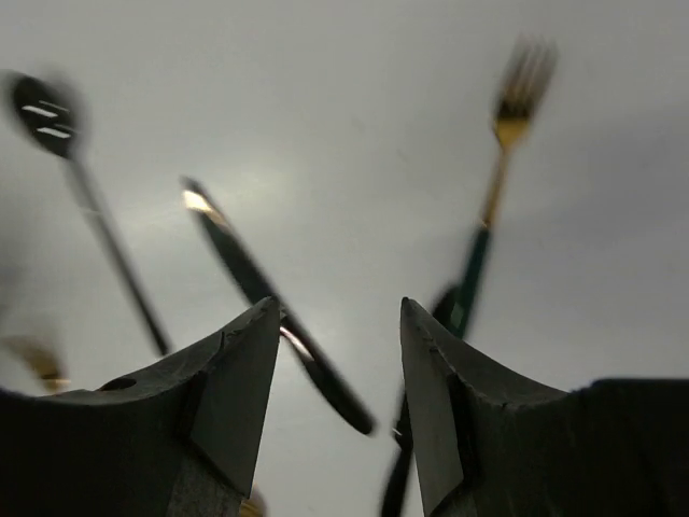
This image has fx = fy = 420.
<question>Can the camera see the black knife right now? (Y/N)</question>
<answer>Y.</answer>
